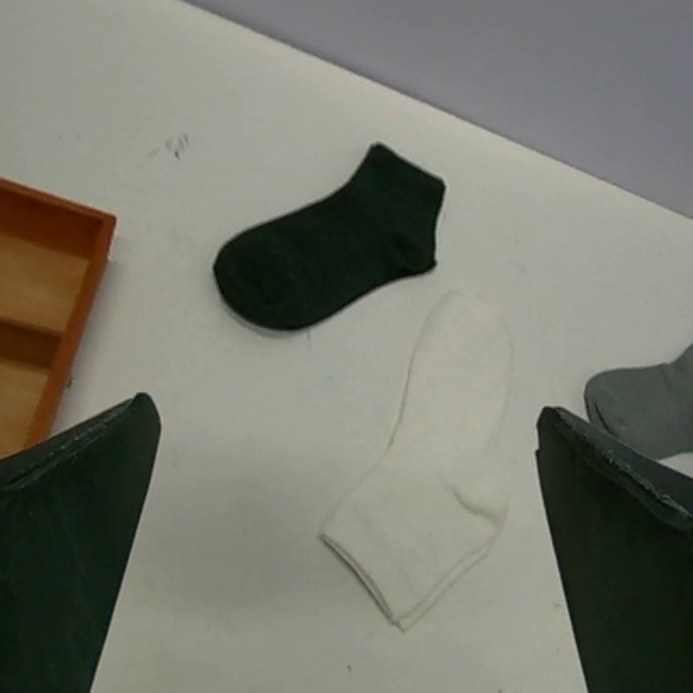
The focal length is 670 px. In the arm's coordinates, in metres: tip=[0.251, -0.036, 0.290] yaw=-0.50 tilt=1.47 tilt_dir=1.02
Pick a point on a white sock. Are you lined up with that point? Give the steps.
White sock: pixel (425, 513)
Going straight down, the gripper lands at: (136, 618)
Error right in the image ≈ 0.181 m
Error up in the image ≈ 0.086 m
Image right, in the arm's axes = (cos(yaw), sin(yaw)) = (cos(-0.50), sin(-0.50)) = (0.878, -0.479)
Image up, in the arm's axes = (-sin(yaw), cos(yaw)) = (0.479, 0.878)
Move = error right × image right + error up × image up = 0.181 × (0.878, -0.479) + 0.086 × (0.479, 0.878) = (0.200, -0.011) m
New position = tip + move = (0.251, -0.036) + (0.200, -0.011) = (0.451, -0.047) m
Length of the move = √(0.200² + (-0.011)²) = 0.200 m
Lined up (within 0.02 m)? 0.200 ≥ 0.02, so no
